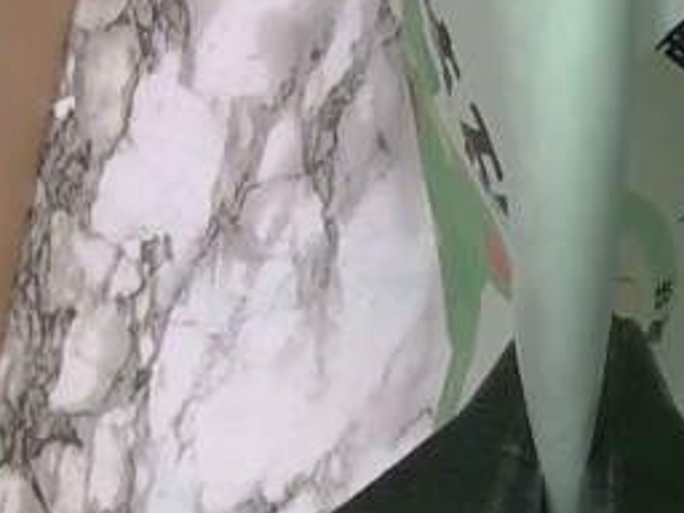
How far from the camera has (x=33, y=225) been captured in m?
0.420

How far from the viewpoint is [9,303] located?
0.425 meters

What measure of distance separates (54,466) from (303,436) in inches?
3.51

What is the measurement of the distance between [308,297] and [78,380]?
3.38 inches

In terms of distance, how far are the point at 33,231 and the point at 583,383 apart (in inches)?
13.36

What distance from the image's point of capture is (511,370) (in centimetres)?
11.9

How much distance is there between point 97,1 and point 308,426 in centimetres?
15.6

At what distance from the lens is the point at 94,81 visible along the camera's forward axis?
40.9 centimetres

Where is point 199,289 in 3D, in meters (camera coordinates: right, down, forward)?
(-0.043, 0.010, 0.396)

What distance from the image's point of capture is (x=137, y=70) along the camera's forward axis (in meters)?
0.402

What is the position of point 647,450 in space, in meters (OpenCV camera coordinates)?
(0.026, 0.016, 0.095)

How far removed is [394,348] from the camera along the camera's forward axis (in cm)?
36.9

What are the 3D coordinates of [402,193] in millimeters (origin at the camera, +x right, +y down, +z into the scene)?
(20, -20, 366)

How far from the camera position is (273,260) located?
0.385m

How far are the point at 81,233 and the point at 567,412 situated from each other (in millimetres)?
328

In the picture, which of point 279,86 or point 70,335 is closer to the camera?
point 279,86

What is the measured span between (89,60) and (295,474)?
0.152 m

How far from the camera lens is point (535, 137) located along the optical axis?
10.1cm

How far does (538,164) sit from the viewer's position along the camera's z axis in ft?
0.330
